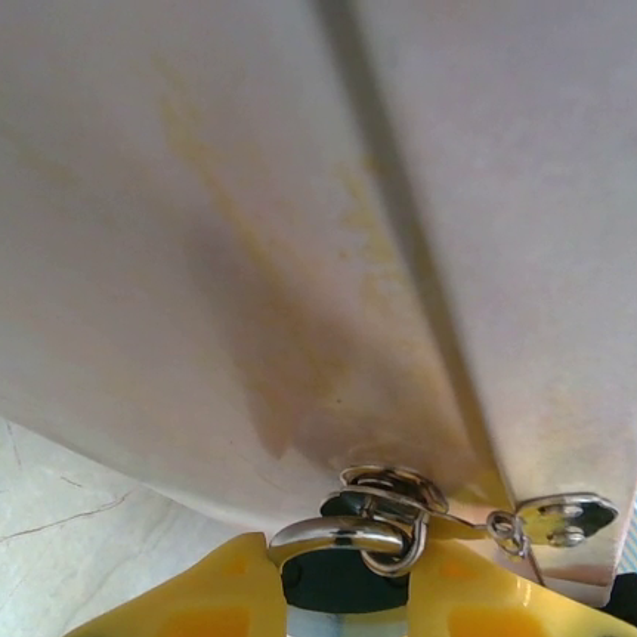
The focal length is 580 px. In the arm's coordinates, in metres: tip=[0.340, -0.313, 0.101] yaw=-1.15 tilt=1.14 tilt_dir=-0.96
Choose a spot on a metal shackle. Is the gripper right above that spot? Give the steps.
Metal shackle: pixel (349, 534)
Where the gripper would land: (14, 476)
Error right in the image ≈ -0.013 m (measured in the arm's xy plane; from this camera angle, the point appears right of the landing spot)
Error up in the image ≈ 0.017 m (measured in the arm's xy plane; from this camera angle, the point appears below the landing spot)
Image right, in the arm's axes = (cos(yaw), sin(yaw)) = (cos(-1.15), sin(-1.15)) = (0.408, -0.913)
Image up, in the arm's axes = (-sin(yaw), cos(yaw)) = (0.913, 0.408)
Move = error right × image right + error up × image up = -0.013 × (0.408, -0.913) + 0.017 × (0.913, 0.408) = (0.010, 0.019) m
New position = tip + move = (0.340, -0.313) + (0.010, 0.019) = (0.350, -0.294) m
Distance to move = √(0.010² + 0.019²) = 0.021 m
Lined up (within 0.02 m)? 0.021 ≥ 0.02, so no
